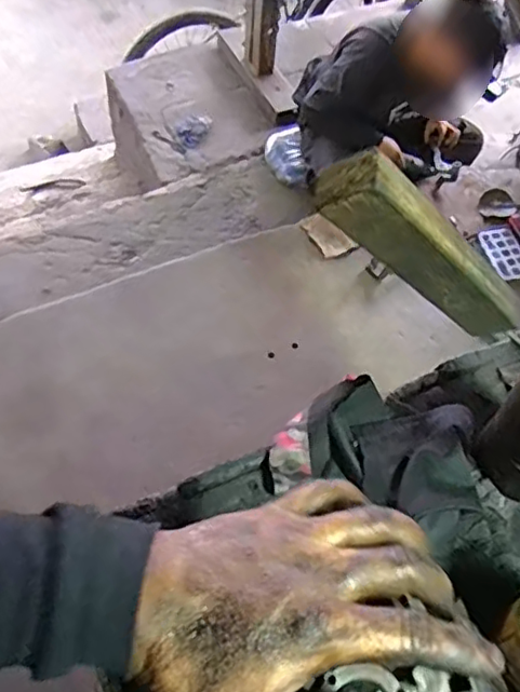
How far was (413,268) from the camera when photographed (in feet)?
0.942

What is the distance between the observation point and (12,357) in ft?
5.236

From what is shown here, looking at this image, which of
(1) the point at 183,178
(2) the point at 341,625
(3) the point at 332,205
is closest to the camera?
(3) the point at 332,205

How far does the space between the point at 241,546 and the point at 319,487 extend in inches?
2.50

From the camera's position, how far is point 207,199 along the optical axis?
2.293m

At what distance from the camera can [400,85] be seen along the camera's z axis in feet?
6.446

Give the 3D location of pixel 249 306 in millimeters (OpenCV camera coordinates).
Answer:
(-28, -104, 1687)

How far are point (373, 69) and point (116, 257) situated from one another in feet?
3.223

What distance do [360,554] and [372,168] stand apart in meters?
0.185

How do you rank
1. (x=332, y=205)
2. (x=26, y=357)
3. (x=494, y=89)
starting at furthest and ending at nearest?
(x=494, y=89), (x=26, y=357), (x=332, y=205)

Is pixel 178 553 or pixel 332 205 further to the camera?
pixel 178 553

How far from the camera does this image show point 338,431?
606 millimetres

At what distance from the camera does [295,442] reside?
60.8 centimetres

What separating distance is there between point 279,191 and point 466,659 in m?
2.062

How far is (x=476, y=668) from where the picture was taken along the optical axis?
0.957ft

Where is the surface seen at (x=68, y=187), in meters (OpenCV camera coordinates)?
(-0.824, -0.685, 2.787)

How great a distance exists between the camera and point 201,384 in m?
1.669

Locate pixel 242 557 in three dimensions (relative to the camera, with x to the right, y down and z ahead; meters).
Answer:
(-0.008, 0.099, 0.307)

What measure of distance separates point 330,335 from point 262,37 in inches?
53.09

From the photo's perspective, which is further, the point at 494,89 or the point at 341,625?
the point at 494,89

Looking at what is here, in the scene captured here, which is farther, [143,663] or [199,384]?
[199,384]

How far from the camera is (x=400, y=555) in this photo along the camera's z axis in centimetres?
32.3

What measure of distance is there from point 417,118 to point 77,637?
2.014 meters
